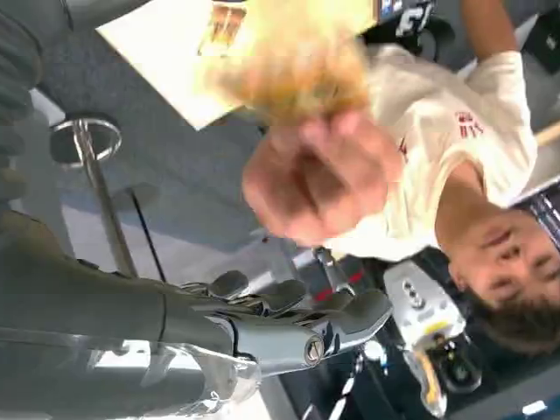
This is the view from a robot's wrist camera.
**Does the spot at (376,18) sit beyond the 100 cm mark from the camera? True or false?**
False.

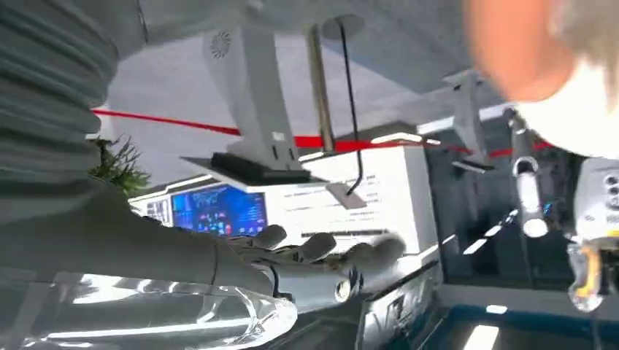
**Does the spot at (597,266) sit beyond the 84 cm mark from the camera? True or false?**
True.

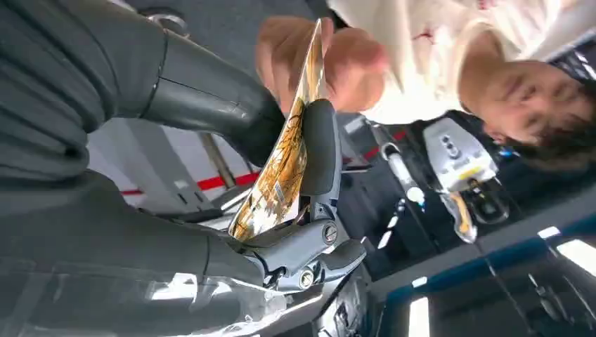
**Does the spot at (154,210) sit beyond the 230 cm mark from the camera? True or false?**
False.

